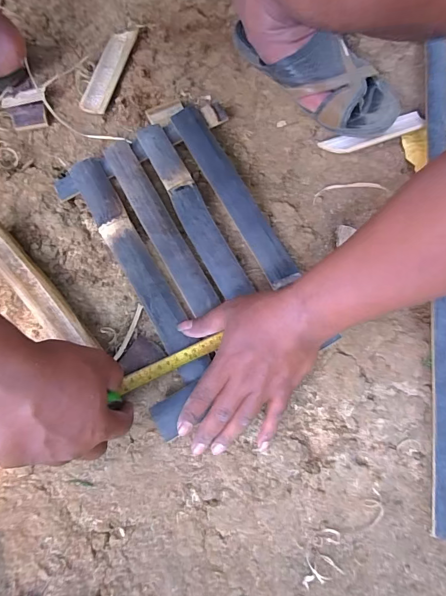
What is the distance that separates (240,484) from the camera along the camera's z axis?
0.367 metres

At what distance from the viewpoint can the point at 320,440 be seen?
379 millimetres

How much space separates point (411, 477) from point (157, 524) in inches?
10.19

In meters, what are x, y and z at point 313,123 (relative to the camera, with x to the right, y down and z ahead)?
(0.122, -0.235, 0.497)

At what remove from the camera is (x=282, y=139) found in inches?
19.45

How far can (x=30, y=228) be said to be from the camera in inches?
17.81

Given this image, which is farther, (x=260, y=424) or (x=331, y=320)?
(x=260, y=424)

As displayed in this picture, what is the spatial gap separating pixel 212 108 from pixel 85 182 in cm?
19.2

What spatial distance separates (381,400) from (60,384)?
31.3cm

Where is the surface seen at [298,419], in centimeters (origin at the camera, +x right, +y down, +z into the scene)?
(8.0, 12.8, 38.5)

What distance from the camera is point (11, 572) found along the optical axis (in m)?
0.348

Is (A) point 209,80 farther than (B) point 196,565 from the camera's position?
Yes

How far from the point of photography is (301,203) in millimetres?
468

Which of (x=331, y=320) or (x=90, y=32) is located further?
(x=90, y=32)

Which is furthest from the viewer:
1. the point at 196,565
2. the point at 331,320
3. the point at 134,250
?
the point at 134,250

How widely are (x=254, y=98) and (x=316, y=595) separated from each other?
0.587 metres

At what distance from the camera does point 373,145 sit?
1.592ft

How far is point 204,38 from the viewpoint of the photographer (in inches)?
21.71

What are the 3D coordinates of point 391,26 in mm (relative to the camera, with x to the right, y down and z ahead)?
(118, -190, 258)

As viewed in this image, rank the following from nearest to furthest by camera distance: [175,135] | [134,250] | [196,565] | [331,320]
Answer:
[331,320] < [196,565] < [134,250] < [175,135]

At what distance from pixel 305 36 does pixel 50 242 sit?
405 mm

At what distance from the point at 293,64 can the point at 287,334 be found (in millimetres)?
357

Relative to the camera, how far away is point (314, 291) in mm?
316
